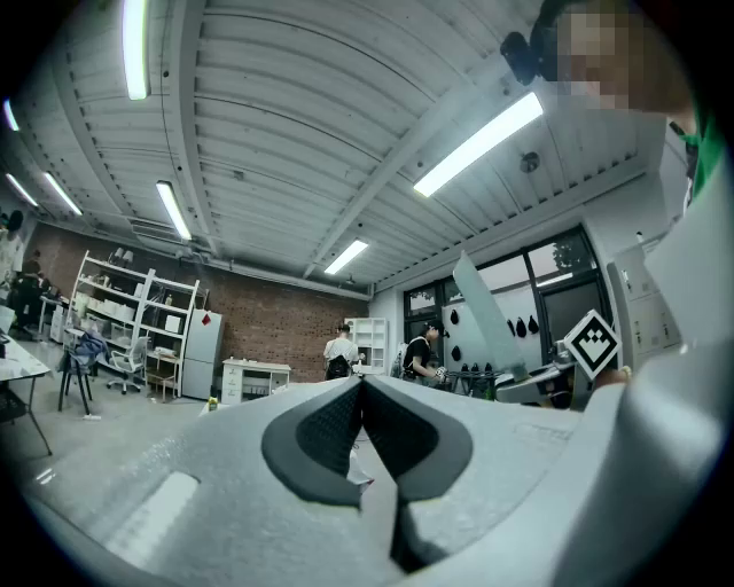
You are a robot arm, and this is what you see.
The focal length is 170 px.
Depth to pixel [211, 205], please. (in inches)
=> approx. 75.4 inches
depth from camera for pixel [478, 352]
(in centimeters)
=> approx. 247.7 centimeters
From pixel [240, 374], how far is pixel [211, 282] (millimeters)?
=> approx. 2012 millimeters
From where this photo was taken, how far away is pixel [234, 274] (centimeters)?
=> approx. 328.3 centimeters
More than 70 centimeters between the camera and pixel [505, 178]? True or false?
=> true
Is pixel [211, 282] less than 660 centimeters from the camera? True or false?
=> true
